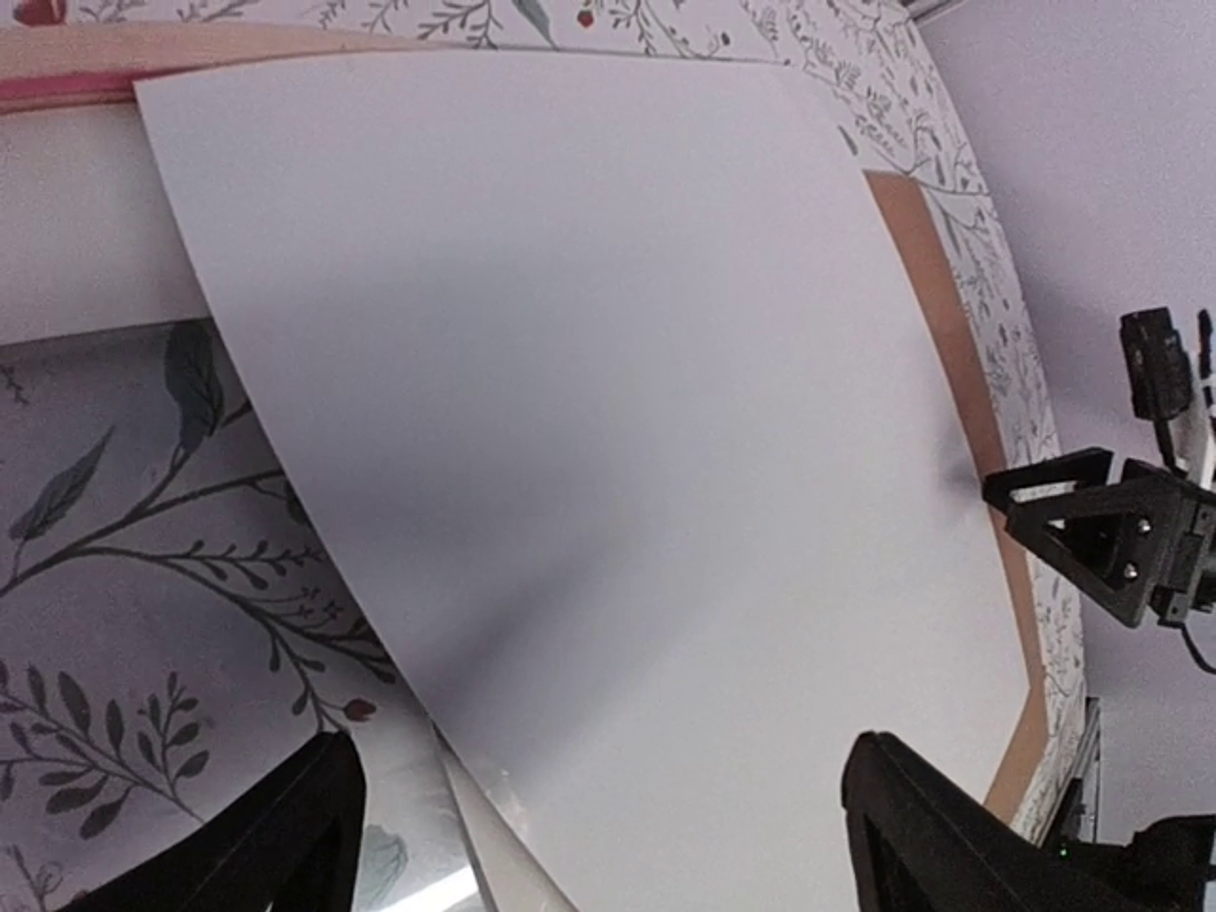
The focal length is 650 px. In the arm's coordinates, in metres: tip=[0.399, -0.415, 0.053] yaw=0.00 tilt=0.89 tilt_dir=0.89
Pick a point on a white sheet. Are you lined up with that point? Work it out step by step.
White sheet: at (589, 365)
Where the gripper would land if lowered vertically: (476, 723)
Gap right in the picture ≈ 0.032 m
Gap up in the picture ≈ 0.085 m
Picture right, in the arm's axes = (cos(yaw), sin(yaw)) = (cos(0.00), sin(0.00)) = (1.000, 0.000)
Picture up, in the arm's axes = (-sin(yaw), cos(yaw)) = (0.000, 1.000)
Move = gap right * picture right + gap up * picture up = 0.032 * (1.000, 0.000) + 0.085 * (0.000, 1.000) = (0.032, 0.085) m
Goal = tip + move = (0.399, -0.415) + (0.032, 0.085) = (0.431, -0.330) m
Length of the move = sqrt(0.032^2 + 0.085^2) = 0.091 m
Lined up (within 0.02 m)? 0.091 >= 0.02, so no
